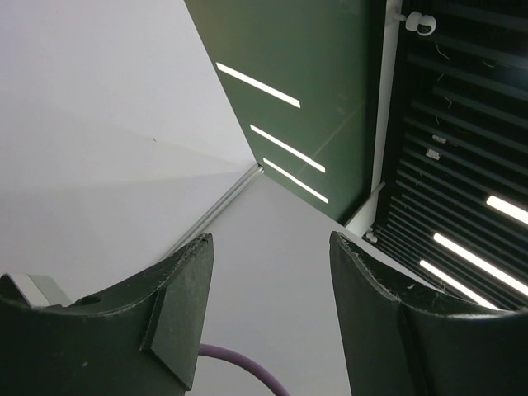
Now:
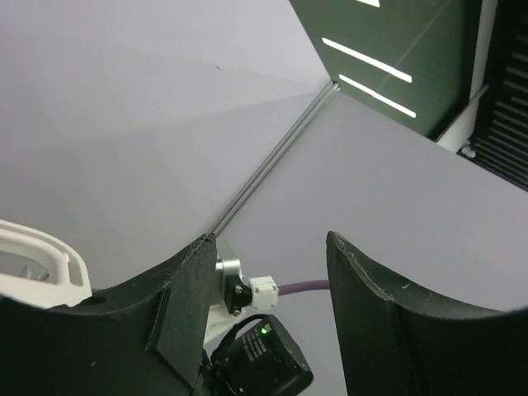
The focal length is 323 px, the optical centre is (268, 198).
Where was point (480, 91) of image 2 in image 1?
[379, 186]
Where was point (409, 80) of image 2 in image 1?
[323, 170]
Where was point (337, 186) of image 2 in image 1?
[256, 261]
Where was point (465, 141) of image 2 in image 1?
[369, 228]
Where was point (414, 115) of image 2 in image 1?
[327, 201]
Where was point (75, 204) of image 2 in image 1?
out of view
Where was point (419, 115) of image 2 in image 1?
[331, 201]
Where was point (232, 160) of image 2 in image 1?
[155, 227]
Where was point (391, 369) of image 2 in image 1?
on the gripper
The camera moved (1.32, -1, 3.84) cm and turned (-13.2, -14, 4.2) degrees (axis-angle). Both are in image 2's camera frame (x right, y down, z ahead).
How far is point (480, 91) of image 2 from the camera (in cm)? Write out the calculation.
Match in image 1: (379, 186)
Lens distortion: small
With the camera's turn undone = (379, 186) rotated by (13.2, 14, -4.2) degrees = (481, 89)
Parallax in y = 89 - 91 = -2 px, too small to triangulate
Depth: about 235.5 cm
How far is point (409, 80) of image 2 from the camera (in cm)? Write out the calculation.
Match in image 1: (323, 170)
Lens distortion: small
With the camera's turn undone = (323, 170) rotated by (13.2, 14, -4.2) degrees = (410, 79)
Parallax in x = 410 - 409 = 1 px, too small to triangulate
Depth: about 266.1 cm
